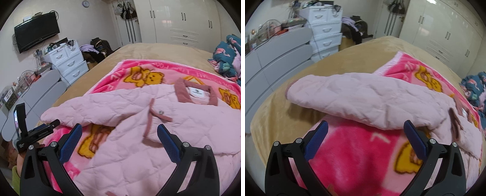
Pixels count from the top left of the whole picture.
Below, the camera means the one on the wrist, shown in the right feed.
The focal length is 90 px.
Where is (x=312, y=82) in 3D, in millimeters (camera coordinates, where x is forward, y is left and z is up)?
(202, 131, 33)

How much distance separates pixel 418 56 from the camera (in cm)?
78.4

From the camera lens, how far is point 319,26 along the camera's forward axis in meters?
0.745

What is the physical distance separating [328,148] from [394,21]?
332.6cm

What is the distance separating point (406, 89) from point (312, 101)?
0.249 meters

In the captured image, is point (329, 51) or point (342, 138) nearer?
point (342, 138)

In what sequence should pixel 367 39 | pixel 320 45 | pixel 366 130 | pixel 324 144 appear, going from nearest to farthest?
pixel 324 144 < pixel 366 130 < pixel 320 45 < pixel 367 39

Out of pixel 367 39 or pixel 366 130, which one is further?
pixel 367 39

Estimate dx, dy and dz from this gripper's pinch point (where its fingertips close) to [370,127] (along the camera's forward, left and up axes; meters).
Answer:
(0.065, -0.011, -0.033)

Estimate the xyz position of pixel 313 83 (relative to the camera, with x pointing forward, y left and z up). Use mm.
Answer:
(200, 126, 30)

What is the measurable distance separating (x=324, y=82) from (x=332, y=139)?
13.6 cm

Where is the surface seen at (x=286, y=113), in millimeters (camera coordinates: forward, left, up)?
(183, 217, -47)

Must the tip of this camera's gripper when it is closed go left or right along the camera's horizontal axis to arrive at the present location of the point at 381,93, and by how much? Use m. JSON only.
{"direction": "right", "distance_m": 0.039}

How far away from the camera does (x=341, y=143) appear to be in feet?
0.521

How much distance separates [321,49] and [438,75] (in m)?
1.281

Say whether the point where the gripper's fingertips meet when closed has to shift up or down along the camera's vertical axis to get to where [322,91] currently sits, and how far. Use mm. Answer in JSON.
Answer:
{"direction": "up", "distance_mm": 44}

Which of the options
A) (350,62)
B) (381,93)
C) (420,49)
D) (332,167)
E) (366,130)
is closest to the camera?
(332,167)

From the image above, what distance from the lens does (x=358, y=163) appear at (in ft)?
0.452

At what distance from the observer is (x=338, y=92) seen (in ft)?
0.618

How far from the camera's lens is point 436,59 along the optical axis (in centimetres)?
108.3

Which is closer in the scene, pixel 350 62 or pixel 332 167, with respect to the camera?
pixel 332 167

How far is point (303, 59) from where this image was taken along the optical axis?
770 millimetres

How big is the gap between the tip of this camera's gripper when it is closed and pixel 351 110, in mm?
46

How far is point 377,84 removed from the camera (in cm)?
24.3

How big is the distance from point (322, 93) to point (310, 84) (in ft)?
0.170

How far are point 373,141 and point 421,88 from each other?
251 millimetres

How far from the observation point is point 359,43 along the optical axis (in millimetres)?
1415
